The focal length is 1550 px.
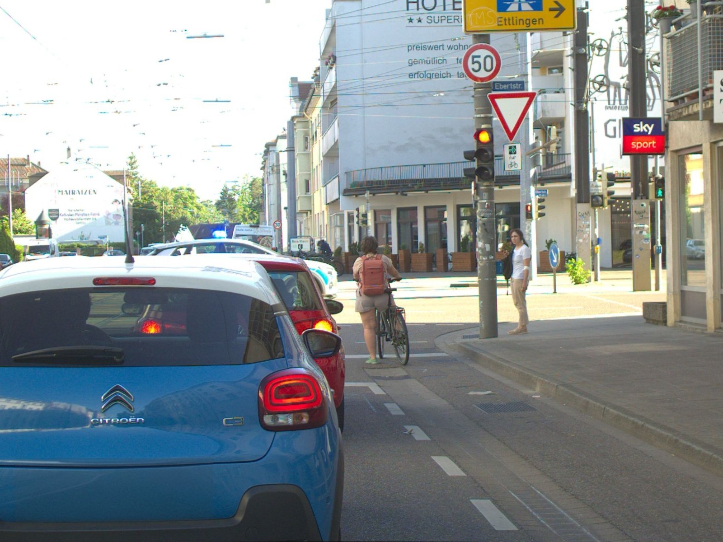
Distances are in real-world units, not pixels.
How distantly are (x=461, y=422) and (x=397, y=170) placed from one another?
60.3 metres

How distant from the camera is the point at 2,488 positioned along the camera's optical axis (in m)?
5.52

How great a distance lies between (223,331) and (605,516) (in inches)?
150

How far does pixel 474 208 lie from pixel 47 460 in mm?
65566

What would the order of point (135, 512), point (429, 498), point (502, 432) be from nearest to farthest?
point (135, 512) < point (429, 498) < point (502, 432)

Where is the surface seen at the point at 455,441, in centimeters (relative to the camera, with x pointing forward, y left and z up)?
(1241, -75, -136)

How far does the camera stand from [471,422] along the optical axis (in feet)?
45.6

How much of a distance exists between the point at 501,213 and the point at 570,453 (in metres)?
58.0

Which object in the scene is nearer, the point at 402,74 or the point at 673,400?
the point at 673,400

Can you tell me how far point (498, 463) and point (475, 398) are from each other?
15.1ft

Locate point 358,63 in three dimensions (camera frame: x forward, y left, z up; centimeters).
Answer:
(7400, 13, 984)

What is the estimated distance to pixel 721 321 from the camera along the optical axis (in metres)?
21.4

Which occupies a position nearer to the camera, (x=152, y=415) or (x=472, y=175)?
(x=152, y=415)

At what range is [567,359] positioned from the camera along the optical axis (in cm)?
1829

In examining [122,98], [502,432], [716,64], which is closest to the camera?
[502,432]

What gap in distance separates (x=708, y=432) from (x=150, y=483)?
259 inches

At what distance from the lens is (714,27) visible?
19195 mm

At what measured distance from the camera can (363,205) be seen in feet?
243

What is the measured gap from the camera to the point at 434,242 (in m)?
68.0

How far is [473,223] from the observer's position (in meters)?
70.6

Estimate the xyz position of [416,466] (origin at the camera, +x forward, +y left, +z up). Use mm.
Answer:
(10917, -389, -1371)

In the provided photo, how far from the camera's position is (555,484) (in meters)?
10.1
